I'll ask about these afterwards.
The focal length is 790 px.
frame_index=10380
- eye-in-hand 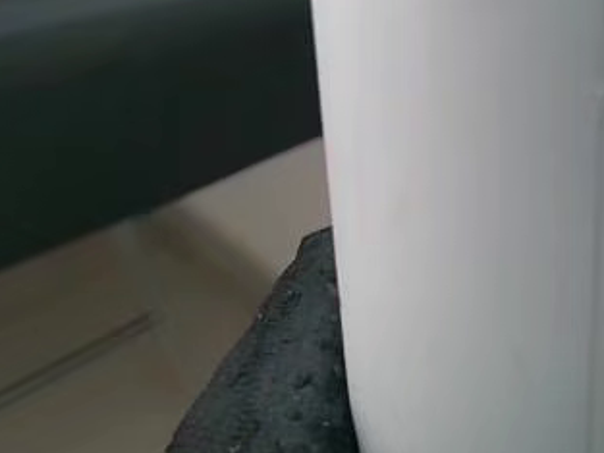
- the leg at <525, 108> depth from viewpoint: 5 centimeters
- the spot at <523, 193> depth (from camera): 5 centimeters
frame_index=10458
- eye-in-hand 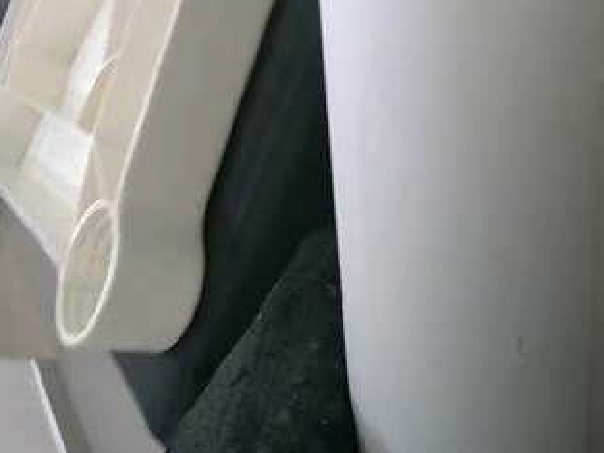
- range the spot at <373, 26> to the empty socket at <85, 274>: 21 centimeters
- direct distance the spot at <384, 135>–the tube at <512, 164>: 1 centimeter
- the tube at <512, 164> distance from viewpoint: 6 centimeters
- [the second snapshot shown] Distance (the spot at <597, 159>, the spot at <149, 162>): 20 centimeters
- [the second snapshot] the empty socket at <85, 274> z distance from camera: 26 centimeters
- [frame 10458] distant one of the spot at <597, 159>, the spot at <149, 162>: The spot at <149, 162>
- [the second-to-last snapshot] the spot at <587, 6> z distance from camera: 5 centimeters
